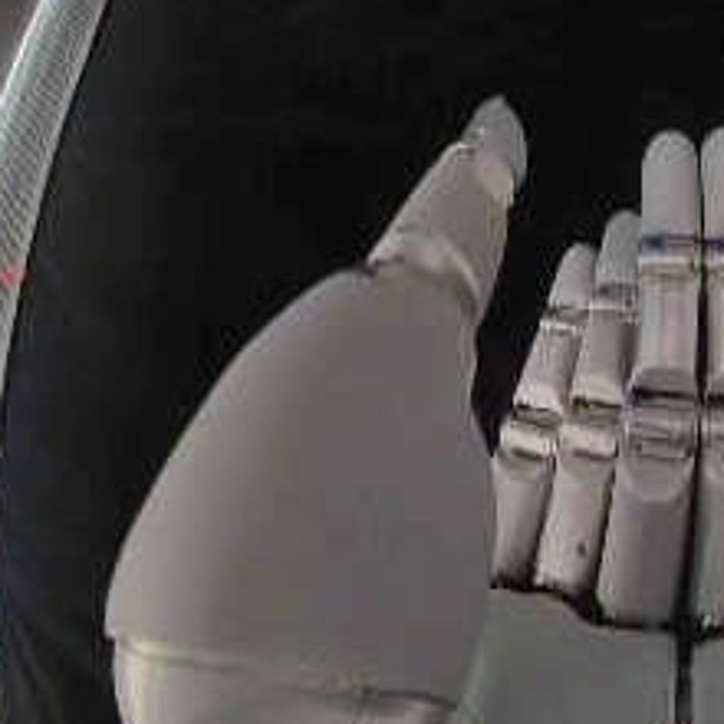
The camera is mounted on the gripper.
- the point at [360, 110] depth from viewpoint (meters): 0.809
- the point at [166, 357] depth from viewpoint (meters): 0.890
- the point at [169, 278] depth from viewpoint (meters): 0.924
